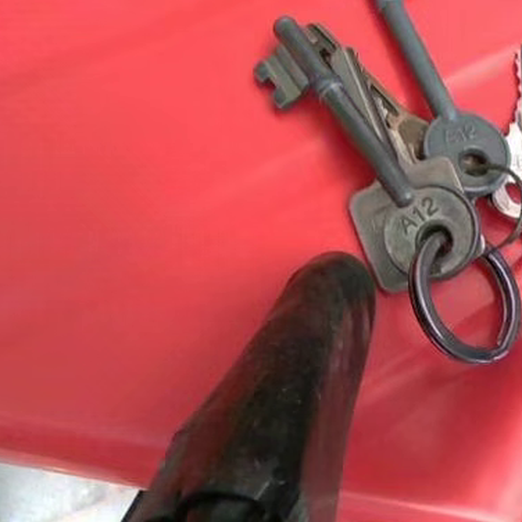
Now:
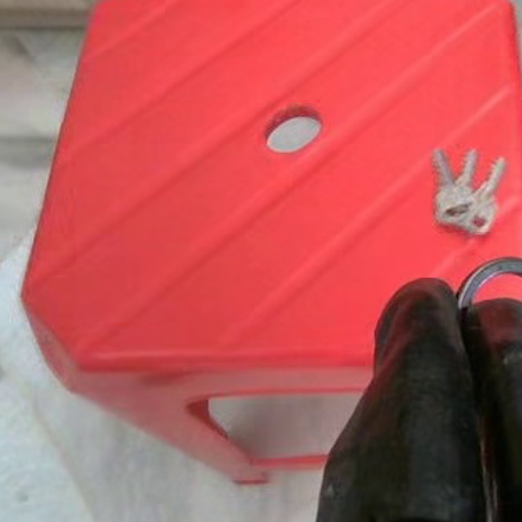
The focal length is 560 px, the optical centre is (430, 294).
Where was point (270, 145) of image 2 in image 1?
out of view
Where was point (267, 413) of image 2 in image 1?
hidden
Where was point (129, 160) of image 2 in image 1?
out of view
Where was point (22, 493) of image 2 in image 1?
out of view
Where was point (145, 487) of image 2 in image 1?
out of view
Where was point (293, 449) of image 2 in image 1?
hidden
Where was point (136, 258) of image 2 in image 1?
out of view
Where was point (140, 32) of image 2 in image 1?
out of view
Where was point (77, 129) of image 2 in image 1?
out of view
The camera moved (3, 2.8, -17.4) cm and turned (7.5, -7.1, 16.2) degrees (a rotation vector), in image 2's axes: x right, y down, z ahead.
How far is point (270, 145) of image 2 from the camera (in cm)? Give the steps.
Match in image 1: out of view, so can't triangulate
Depth by eye ≈ 31.0 cm
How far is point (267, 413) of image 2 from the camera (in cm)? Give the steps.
Match in image 1: hidden, so can't triangulate
Depth by eye ≈ 69.3 cm
